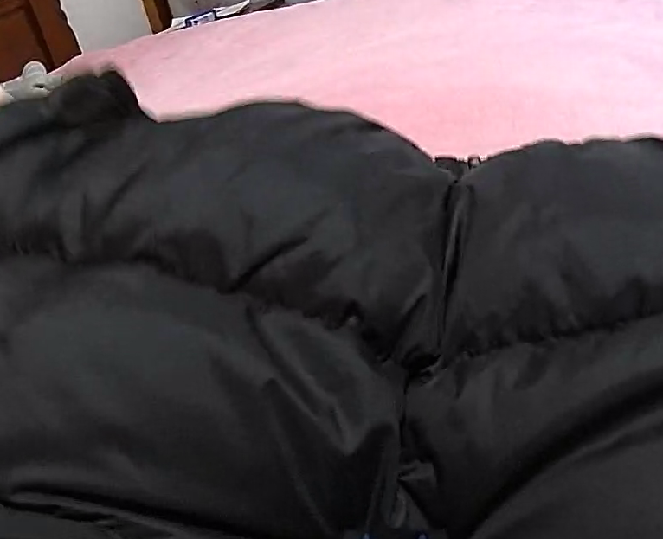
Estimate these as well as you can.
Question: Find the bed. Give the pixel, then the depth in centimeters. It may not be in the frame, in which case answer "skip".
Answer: [568, 48], 60.2cm

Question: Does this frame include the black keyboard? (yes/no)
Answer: no

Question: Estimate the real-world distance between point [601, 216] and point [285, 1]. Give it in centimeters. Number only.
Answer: 191.9

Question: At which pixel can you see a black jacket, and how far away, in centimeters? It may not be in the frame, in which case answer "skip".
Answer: [306, 351], 13.9cm

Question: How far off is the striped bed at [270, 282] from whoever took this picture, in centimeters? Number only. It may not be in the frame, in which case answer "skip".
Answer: skip

